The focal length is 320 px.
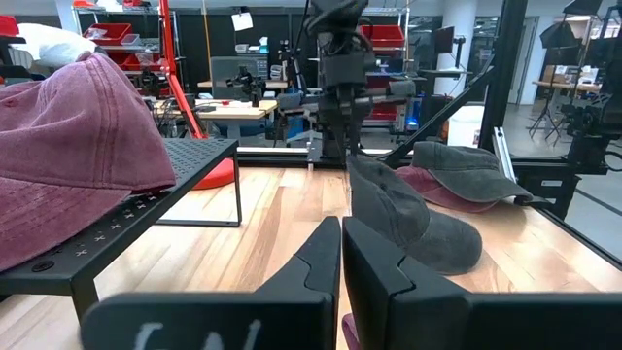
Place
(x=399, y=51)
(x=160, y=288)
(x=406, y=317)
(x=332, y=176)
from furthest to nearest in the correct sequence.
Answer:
1. (x=399, y=51)
2. (x=332, y=176)
3. (x=160, y=288)
4. (x=406, y=317)

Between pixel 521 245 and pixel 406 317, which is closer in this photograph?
pixel 406 317

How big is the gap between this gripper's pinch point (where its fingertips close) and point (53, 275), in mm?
162

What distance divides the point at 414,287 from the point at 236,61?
2.821 m

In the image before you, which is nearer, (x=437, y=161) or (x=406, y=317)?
(x=406, y=317)

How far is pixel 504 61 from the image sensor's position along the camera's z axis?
66.5 centimetres

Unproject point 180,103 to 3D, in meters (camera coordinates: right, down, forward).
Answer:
(-0.303, -0.169, 0.713)

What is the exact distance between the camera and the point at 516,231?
483 mm

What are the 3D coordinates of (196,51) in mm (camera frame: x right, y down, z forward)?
(-1635, -1777, 4382)

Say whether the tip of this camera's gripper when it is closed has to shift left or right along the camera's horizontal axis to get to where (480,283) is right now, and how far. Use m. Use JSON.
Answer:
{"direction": "right", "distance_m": 0.188}

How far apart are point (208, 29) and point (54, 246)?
4.747m

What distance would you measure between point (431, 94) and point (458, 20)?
1.107m

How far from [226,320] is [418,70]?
4.670 metres

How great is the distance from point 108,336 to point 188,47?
5046 millimetres

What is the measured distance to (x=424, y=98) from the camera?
13.753 feet

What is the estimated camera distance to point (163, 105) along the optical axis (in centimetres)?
210.4

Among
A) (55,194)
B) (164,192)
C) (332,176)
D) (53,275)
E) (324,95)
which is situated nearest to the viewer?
(53,275)

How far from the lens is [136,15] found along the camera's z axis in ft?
10.676

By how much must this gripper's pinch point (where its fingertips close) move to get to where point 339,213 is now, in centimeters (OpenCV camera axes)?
(3.5, 4.2, 43.4)

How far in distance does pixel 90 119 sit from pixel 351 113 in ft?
0.922

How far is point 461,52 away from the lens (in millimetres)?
4086

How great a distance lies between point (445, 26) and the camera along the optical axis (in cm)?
417.2

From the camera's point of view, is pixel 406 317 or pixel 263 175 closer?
pixel 406 317

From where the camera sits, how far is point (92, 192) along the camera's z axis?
24.7 centimetres

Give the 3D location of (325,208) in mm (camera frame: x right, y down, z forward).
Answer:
(21, 55, 564)

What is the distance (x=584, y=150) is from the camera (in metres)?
0.739

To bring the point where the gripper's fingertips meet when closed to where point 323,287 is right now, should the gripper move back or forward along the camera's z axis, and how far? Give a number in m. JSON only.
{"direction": "back", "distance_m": 0.049}
